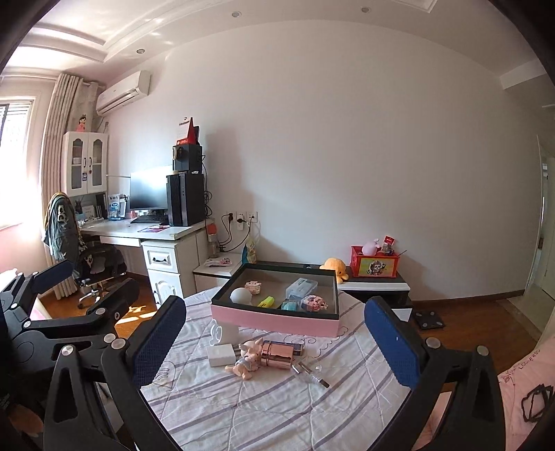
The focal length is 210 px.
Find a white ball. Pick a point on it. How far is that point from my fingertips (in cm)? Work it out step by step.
Where the fingertips would meet: at (275, 296), depth ≈ 12.9 cm
White ball: at (240, 296), depth ≈ 46.6 cm
Ahead = object depth − fingertip depth = 46.6 − 12.9 = 33.7 cm
Right of the fingertips ≈ -7.6 cm
Down from the fingertips ≈ 9.5 cm
Distance = √(ahead² + right² + down²) = √(33.7² + (-7.6)² + 9.5²) = 35.8 cm
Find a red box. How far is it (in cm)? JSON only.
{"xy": [374, 265], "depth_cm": 134.7}
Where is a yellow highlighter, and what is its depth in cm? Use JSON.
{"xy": [265, 301], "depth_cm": 52.3}
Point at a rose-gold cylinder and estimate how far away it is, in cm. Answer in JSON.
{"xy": [280, 353], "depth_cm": 32.3}
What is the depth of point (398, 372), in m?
0.067
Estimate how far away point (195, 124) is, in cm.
155.9
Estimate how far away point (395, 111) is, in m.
1.254
